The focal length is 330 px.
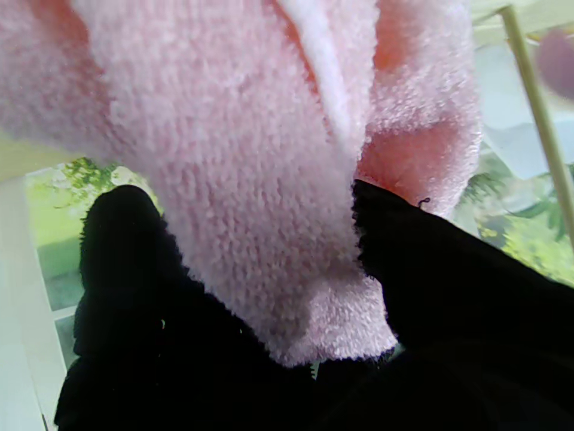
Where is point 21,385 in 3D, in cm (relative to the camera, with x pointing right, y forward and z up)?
(-37.7, 44.6, -24.2)

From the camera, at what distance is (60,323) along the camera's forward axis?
458 millimetres

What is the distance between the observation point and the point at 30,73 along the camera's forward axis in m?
0.060

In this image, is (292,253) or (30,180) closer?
(292,253)

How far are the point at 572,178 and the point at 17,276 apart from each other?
874mm

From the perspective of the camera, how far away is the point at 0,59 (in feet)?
0.193

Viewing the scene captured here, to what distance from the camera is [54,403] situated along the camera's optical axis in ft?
1.472

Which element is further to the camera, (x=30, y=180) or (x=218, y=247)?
(x=30, y=180)

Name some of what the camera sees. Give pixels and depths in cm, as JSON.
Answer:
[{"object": "towel", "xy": [242, 180], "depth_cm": 7.1}]

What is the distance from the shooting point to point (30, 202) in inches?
18.52

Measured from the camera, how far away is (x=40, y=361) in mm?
452

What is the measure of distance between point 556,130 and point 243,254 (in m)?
0.669

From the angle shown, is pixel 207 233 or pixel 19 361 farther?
pixel 19 361

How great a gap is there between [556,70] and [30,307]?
89.1 centimetres

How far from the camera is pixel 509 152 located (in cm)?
53.4

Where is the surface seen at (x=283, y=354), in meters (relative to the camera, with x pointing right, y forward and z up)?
(-0.001, 0.083, -0.035)

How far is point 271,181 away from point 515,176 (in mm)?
587

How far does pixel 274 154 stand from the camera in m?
0.072
